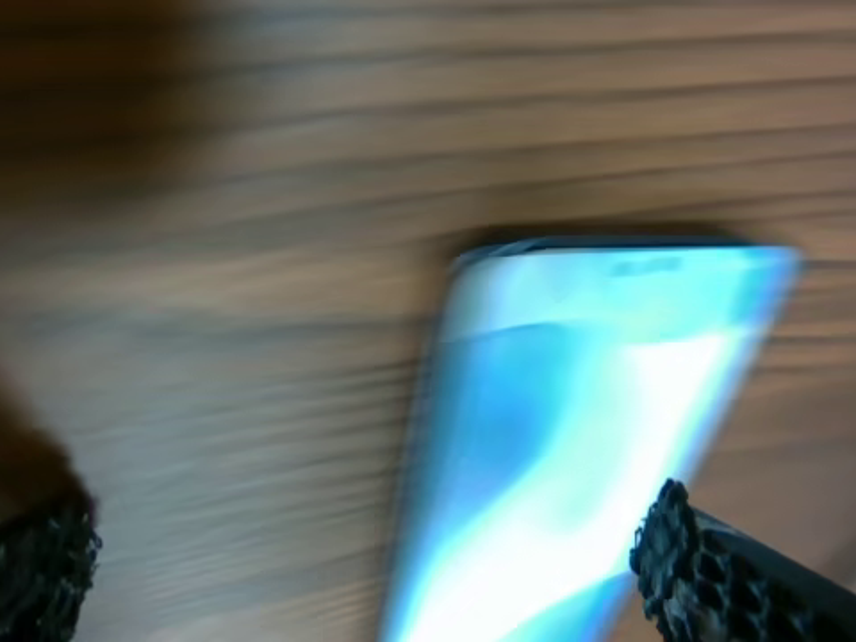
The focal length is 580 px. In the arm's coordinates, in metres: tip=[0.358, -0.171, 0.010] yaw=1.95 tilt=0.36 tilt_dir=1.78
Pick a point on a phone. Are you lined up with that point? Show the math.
Phone: pixel (594, 346)
Spot straight below the gripper: (335, 449)
Gap right in the picture ~ 0.053 m
Gap up in the picture ~ 0.016 m
Picture right, in the arm's axes = (cos(yaw), sin(yaw)) = (cos(1.95), sin(1.95)) = (-0.370, 0.929)
Picture up, in the arm's axes = (-sin(yaw), cos(yaw)) = (-0.929, -0.370)
Move = gap right * picture right + gap up * picture up = 0.053 * (-0.370, 0.929) + 0.016 * (-0.929, -0.370) = (-0.034, 0.043) m
New position = tip + move = (0.358, -0.171) + (-0.034, 0.043) = (0.324, -0.128) m
Length of the move = sqrt((-0.034)**2 + 0.043**2) = 0.055 m
Lined up (within 0.02 m)? 0.055 >= 0.02, so no
